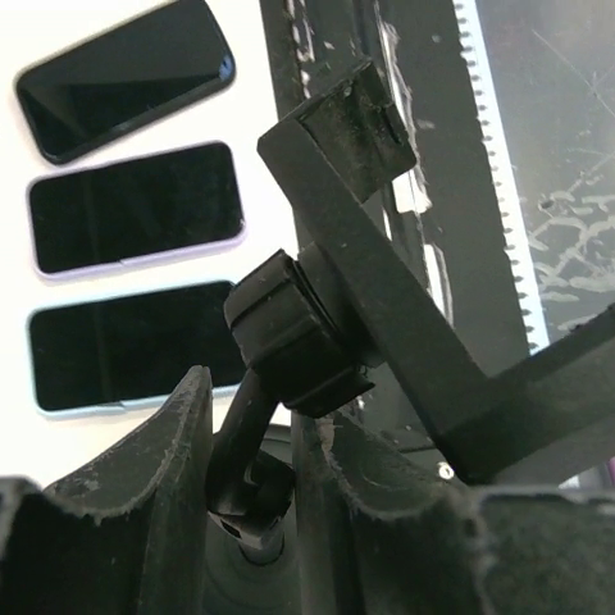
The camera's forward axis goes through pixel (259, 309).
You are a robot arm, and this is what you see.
Q1. Output the position of the black phone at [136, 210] relative to the camera: x, y, z in millimeters, axes x forward, y right, z up.
A1. (374, -83, 67)

